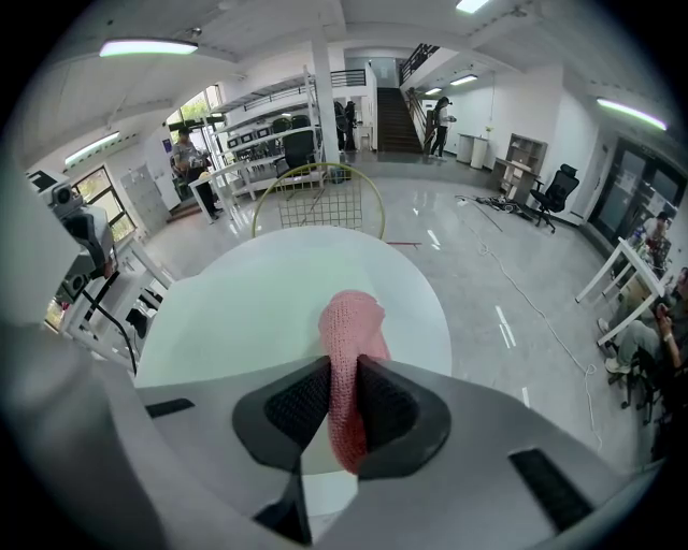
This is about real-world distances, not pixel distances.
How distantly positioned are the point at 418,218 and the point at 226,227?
2628mm

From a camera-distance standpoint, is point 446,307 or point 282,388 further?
point 446,307

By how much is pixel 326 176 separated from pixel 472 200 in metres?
2.56

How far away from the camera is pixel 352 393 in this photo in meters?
0.09

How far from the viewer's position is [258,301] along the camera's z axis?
243mm

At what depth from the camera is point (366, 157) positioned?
3214 mm

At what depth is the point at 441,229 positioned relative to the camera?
1.54m

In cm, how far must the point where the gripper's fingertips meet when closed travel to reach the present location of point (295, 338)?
11.1

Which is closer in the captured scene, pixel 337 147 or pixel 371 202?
pixel 371 202

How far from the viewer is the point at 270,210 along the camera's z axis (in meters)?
2.20

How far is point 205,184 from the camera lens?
193.8cm

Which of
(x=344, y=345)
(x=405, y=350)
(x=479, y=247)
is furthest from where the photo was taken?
(x=479, y=247)

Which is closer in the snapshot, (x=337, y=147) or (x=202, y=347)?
(x=202, y=347)

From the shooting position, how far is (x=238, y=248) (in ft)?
1.14

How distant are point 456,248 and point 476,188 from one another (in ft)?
8.06

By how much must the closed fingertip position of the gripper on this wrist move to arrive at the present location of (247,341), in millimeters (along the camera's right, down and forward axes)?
(-129, 36, 92)

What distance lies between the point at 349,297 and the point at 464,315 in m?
1.11

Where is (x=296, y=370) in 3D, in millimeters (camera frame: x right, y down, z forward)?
(-27, 52, 82)

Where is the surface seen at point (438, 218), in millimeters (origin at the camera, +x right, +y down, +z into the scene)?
(1089, -687, 1691)

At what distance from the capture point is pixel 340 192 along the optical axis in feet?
7.72

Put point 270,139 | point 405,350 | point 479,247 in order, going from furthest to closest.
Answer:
point 270,139 → point 479,247 → point 405,350

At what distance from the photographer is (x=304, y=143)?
77.46 inches

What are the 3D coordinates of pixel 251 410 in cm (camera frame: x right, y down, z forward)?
(-3.2, 4.6, 4.1)

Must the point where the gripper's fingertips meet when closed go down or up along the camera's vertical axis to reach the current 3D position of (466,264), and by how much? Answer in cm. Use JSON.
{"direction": "up", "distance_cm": 15.6}

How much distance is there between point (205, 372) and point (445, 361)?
1.032 feet

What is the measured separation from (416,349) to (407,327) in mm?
31

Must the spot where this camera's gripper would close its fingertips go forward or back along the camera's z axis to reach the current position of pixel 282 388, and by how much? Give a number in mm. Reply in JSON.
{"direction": "back", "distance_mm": 46}
